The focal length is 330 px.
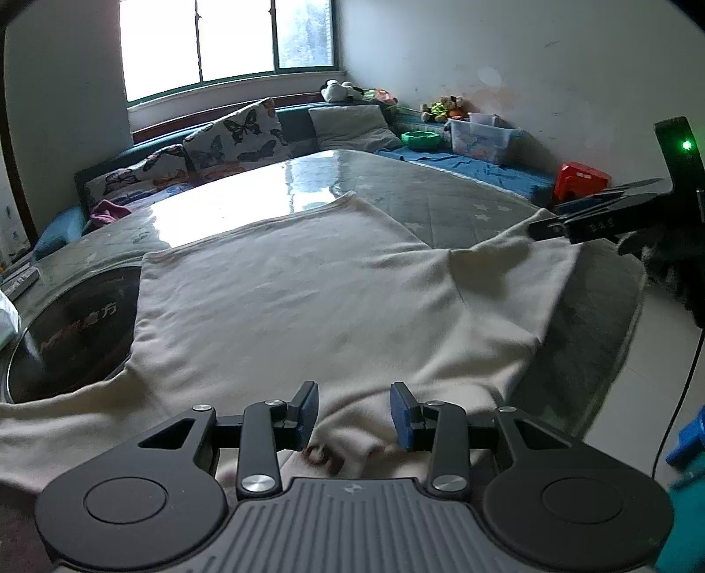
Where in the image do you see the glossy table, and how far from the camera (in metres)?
(246,199), 0.482 metres

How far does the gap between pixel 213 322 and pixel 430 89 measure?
8.383 ft

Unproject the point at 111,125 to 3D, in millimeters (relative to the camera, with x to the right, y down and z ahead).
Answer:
(-1411, -1064, 1272)

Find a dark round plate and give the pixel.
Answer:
[65, 335]

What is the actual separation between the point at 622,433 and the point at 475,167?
1847 mm

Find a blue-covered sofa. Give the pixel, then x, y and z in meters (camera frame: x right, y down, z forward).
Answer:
[494, 170], at (0.800, -0.793, 1.629)

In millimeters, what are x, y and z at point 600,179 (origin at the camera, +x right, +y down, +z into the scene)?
(1249, -659, 1210)

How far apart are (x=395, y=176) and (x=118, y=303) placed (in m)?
0.468

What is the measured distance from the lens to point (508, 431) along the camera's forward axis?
7.9cm

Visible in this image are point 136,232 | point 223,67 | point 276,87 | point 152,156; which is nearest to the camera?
point 136,232

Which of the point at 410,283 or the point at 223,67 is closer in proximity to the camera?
the point at 410,283

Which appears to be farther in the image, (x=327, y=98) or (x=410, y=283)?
(x=327, y=98)

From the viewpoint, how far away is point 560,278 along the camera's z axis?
0.268 m

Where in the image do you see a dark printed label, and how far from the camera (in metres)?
(323,456), 0.144 metres

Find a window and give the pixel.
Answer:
(228, 44)

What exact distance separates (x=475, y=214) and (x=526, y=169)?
1753 mm

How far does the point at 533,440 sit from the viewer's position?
7.7 cm

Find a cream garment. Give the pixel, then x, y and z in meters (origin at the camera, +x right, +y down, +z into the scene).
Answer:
[286,300], at (-0.054, -0.007, 0.257)

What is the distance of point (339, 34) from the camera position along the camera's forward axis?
232.7cm

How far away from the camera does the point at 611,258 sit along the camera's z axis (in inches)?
12.21

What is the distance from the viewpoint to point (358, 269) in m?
0.287

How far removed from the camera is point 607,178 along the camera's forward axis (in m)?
1.223

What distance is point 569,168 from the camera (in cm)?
131.4
